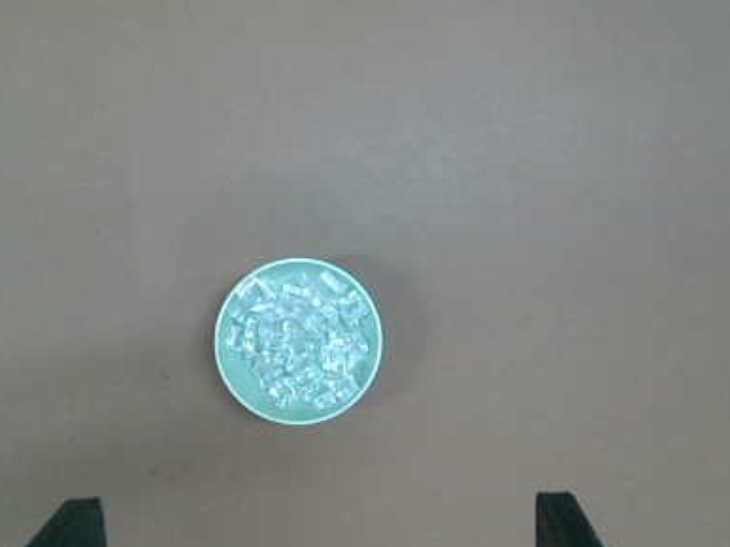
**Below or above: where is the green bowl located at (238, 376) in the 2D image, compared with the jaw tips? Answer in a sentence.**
The green bowl located at (238, 376) appears above the jaw tips in the 2D image.

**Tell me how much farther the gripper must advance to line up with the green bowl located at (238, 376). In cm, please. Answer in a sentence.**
The along-axis distance from the fingertips to the green bowl located at (238, 376) works out to 42.4 cm.

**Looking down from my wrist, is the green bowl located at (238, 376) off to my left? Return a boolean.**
True

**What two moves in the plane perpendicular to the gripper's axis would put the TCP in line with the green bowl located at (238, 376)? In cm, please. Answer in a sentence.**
The sideways and vertical offset from the gripper's axis to the green bowl located at (238, 376) is 9.2 cm to the left and 9.9 cm down.

